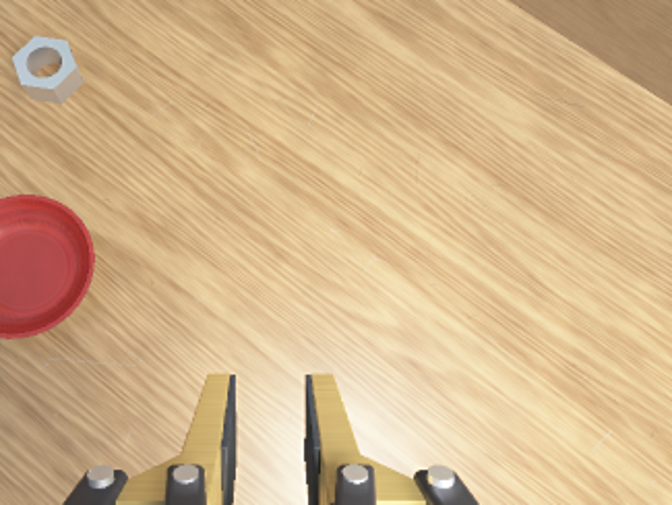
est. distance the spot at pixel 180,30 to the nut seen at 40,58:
102 mm.
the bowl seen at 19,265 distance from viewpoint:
385 mm.
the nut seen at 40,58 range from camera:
420 mm.
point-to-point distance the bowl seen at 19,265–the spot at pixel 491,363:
310 mm.
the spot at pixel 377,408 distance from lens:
398 mm.
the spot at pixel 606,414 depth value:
419 mm.
